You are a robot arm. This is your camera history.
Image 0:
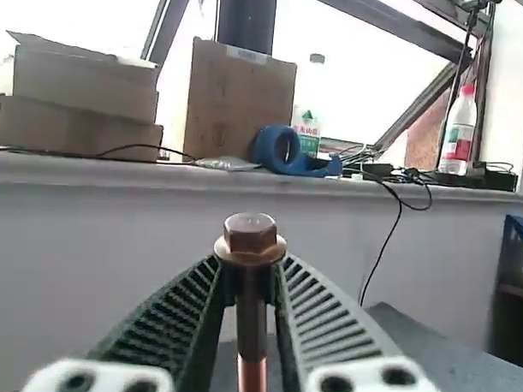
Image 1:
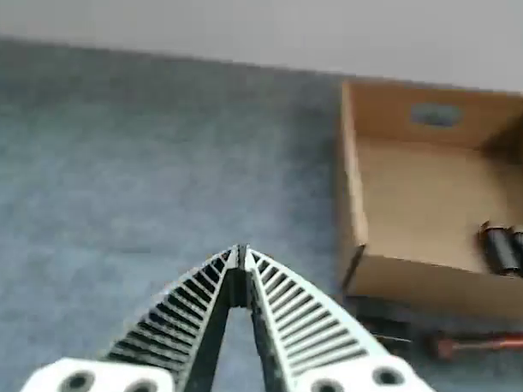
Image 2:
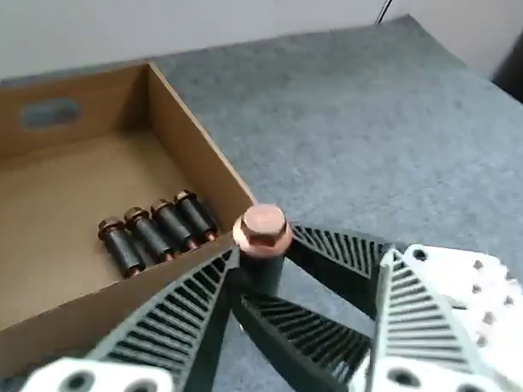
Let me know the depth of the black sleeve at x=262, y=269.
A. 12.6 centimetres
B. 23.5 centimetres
A
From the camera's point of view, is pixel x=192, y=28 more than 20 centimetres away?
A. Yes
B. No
A
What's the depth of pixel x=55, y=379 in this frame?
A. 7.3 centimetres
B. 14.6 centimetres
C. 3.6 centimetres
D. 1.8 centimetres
A
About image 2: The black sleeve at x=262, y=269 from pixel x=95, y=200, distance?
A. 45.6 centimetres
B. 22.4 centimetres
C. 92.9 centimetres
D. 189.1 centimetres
B
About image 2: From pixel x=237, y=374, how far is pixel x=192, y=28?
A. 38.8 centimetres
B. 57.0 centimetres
A
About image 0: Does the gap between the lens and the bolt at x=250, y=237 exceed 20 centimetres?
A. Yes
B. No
B
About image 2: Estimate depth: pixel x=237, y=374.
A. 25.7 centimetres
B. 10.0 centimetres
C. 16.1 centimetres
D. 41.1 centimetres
A
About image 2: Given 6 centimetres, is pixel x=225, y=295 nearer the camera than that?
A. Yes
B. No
B
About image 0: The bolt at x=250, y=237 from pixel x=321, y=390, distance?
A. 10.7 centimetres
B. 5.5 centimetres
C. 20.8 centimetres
B
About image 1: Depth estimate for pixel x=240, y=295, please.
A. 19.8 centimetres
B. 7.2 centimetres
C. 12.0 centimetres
C
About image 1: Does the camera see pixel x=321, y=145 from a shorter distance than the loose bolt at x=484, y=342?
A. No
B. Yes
A
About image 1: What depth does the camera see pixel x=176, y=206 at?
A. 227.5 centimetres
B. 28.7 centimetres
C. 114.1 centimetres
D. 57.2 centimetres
B
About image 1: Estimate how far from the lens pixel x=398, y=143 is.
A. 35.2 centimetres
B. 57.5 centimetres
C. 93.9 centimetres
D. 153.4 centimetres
A
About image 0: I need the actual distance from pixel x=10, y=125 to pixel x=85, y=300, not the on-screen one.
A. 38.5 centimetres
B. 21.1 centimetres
B
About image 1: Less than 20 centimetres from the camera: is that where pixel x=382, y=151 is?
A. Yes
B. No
B
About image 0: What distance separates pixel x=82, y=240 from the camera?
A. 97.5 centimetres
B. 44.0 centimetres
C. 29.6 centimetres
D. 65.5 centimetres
B
